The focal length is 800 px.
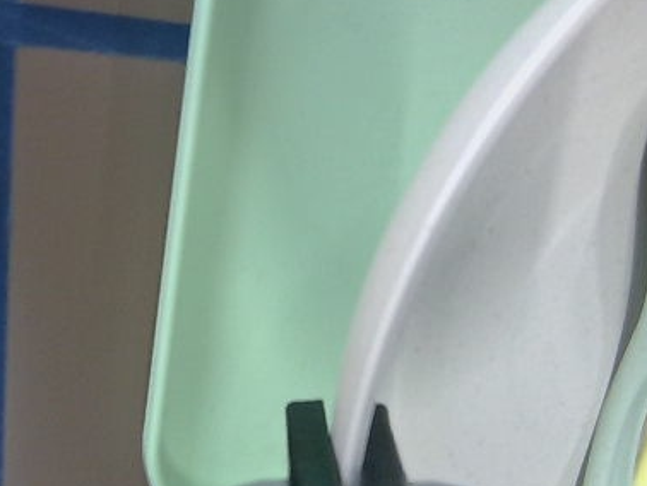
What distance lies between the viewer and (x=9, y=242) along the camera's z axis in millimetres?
206

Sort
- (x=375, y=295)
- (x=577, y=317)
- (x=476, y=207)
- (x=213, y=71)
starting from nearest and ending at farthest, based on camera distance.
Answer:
(x=375, y=295) < (x=476, y=207) < (x=577, y=317) < (x=213, y=71)

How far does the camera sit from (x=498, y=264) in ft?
0.555

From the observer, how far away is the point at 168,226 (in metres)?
0.229

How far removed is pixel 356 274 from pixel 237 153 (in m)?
0.061

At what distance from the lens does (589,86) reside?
0.535 ft

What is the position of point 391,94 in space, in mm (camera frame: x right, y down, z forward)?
(21, -47, 256)

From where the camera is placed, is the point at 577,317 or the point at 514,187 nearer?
the point at 514,187

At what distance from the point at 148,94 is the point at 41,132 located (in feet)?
0.099

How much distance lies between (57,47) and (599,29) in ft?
0.420

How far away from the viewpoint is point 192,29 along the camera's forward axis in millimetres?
219

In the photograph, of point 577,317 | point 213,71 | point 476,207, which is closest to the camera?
point 476,207

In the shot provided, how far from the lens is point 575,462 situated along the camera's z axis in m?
0.211

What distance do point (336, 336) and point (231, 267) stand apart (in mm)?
48

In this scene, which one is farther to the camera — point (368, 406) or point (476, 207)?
point (476, 207)

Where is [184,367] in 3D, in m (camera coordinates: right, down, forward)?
(-0.043, 0.038, 0.242)

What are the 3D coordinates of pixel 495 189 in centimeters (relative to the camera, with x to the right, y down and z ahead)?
(3.3, -1.0, 15.9)

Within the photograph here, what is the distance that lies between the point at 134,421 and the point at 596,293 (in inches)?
5.39

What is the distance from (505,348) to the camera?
0.182 m

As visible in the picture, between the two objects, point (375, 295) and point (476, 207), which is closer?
point (375, 295)

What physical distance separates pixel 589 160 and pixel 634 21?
29 millimetres

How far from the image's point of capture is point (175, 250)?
9.05 inches

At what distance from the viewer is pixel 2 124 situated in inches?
7.78
